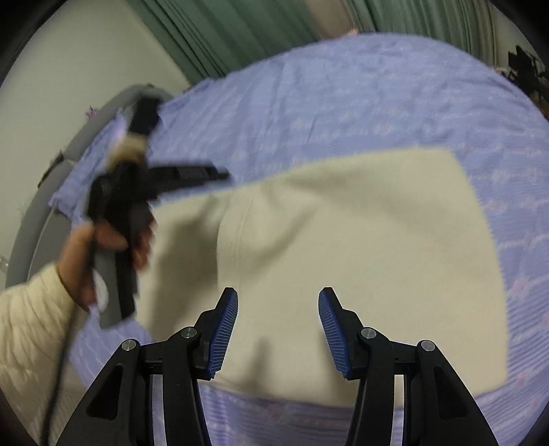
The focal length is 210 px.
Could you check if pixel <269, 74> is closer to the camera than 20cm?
no
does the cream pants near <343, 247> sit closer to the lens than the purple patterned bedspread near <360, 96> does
yes
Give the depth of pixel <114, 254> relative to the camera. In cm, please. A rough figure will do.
14cm
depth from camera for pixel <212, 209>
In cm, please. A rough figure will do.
30cm
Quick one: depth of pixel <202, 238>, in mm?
281mm
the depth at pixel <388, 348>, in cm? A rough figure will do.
6cm
